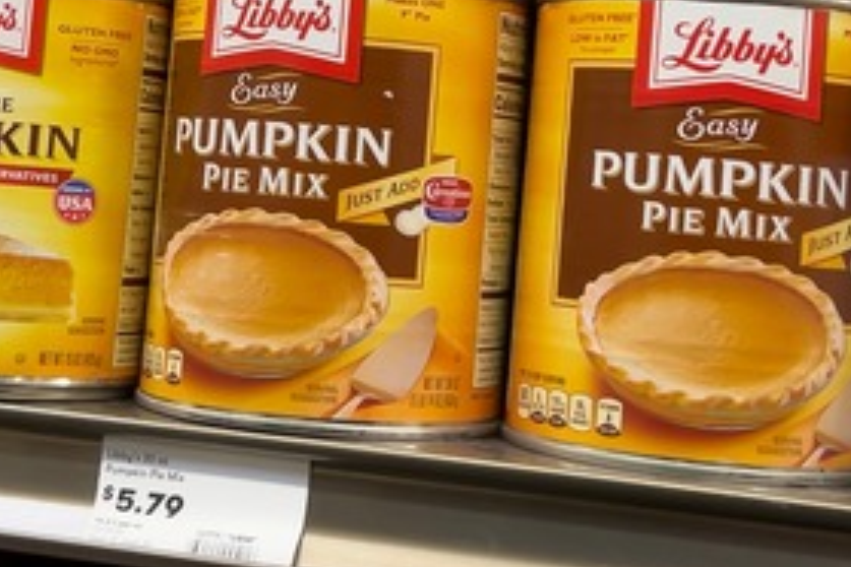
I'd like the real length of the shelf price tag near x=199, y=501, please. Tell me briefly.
The estimate for the length of the shelf price tag near x=199, y=501 is 5.4cm.
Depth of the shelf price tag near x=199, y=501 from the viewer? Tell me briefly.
In this image, the depth of the shelf price tag near x=199, y=501 is roughly 76.5cm.
